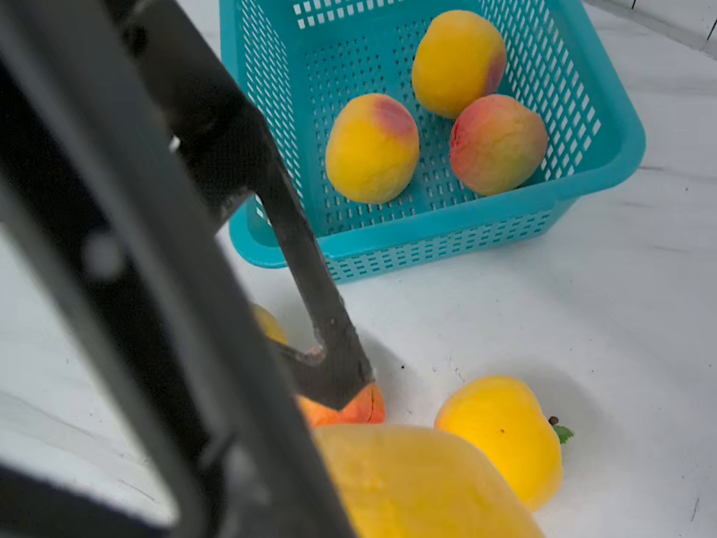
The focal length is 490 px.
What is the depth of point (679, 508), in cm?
30.8
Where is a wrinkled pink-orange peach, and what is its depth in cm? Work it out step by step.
Location: (499, 132)
Edge pixels: (456, 120), (534, 171)
Size in pixels = √((534 - 456)² + (171 - 120)²) = 93 px
Actual size ≈ 6.9 cm
Distance = focal length × actual size / size in pixels = 490 × 6.9 / 93 = 36.4 cm
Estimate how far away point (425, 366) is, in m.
0.371
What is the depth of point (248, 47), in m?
0.415
